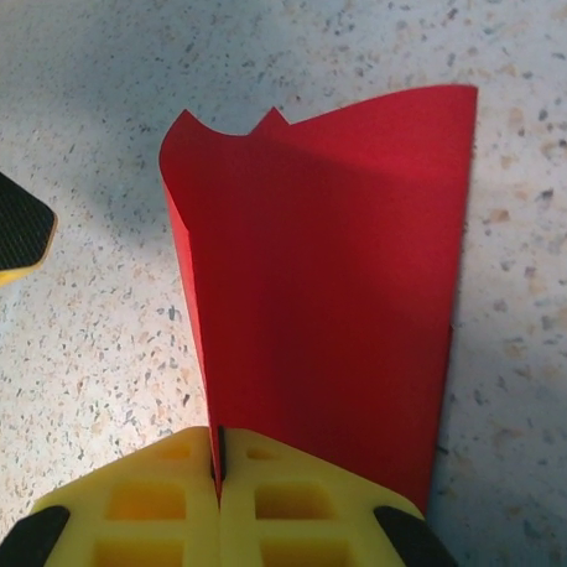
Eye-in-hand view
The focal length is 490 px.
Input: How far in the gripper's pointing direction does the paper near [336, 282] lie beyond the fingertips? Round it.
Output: 4 cm.
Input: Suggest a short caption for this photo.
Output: Red paper in a yellow gripper
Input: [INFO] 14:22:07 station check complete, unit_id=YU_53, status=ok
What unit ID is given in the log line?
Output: YU_53
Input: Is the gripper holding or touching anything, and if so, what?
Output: It is pinching the edge of a red sheet that looks like folded paper.
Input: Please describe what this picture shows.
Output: A yellow gripper with black parts pinches a folded red sheet above a pale, speckled surface.
